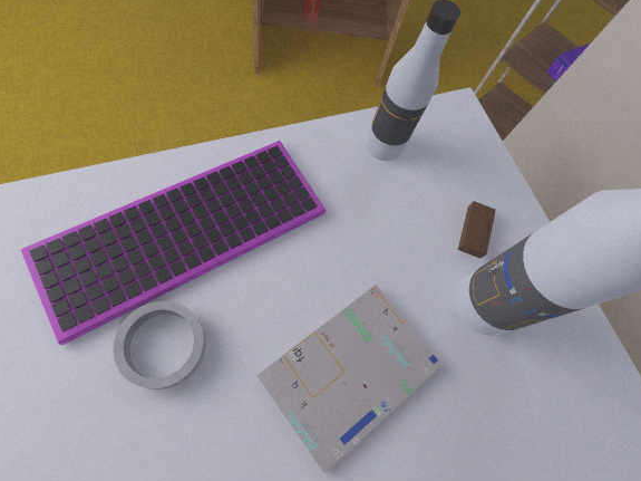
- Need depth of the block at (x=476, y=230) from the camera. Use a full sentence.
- Seen from the camera, the block at (x=476, y=230) lies at a depth of 57.1 cm.
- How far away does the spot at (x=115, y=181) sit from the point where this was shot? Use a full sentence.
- The distance from the camera to the spot at (x=115, y=181) is 54.5 cm.
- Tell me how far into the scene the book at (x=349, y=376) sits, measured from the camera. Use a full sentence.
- From the look of it, the book at (x=349, y=376) is 47.5 cm from the camera.
